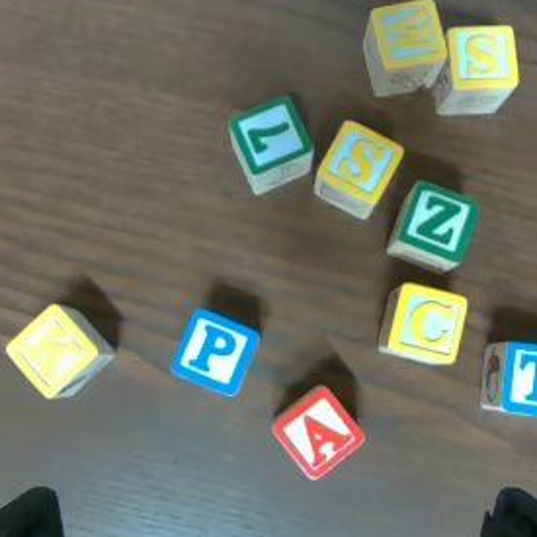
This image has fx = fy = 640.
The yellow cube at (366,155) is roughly 30mm across.
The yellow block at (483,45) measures 29mm across.
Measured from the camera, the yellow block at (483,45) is 288mm away.
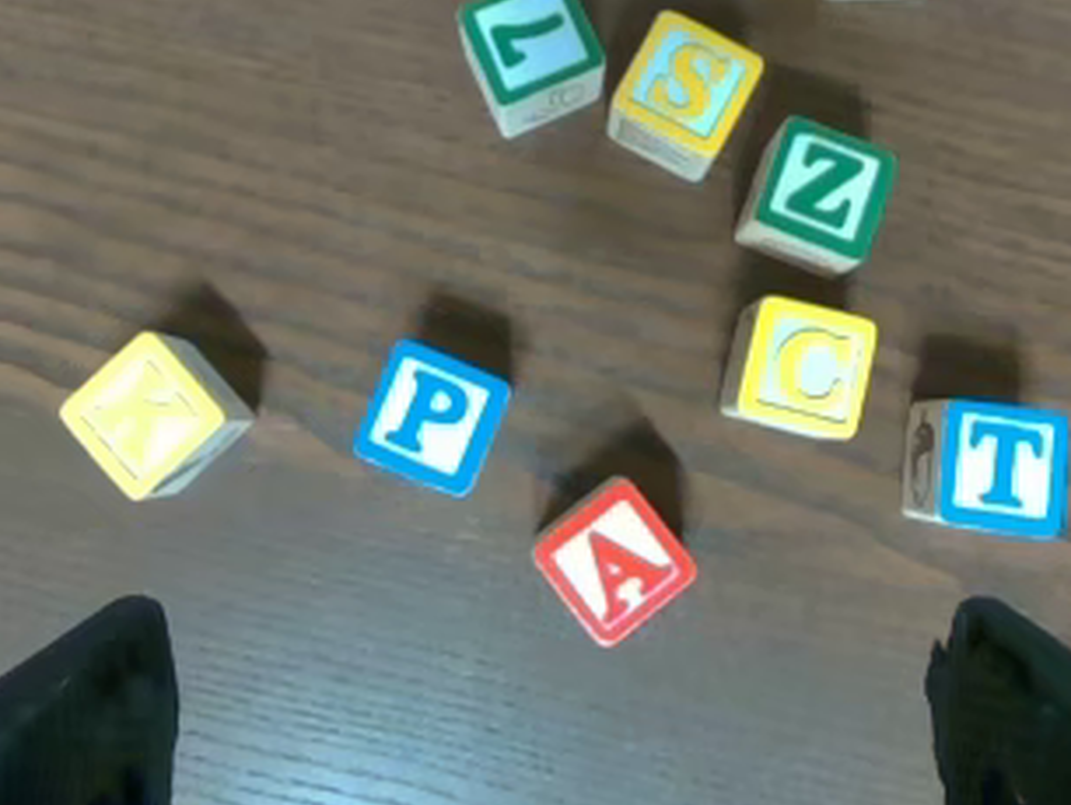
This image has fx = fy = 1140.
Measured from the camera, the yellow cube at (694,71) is 290mm away.
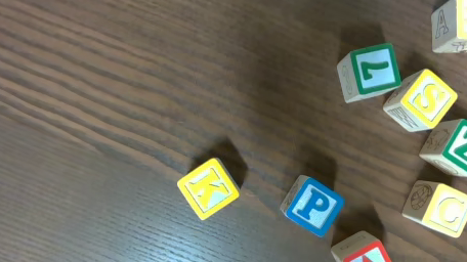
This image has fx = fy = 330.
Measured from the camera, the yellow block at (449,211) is 226mm away.
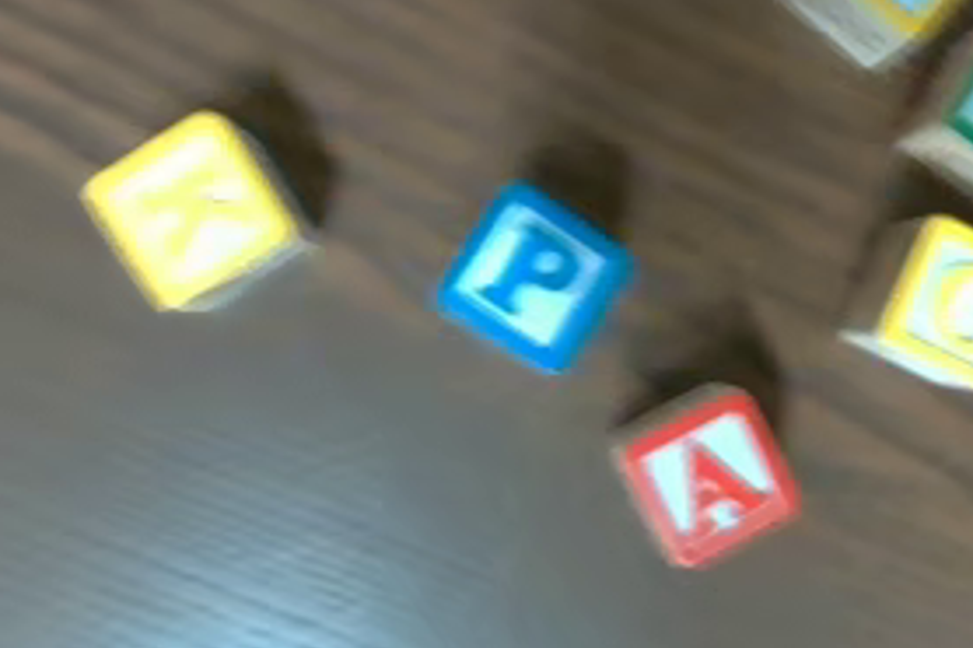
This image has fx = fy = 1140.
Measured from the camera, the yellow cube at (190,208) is 228mm away.
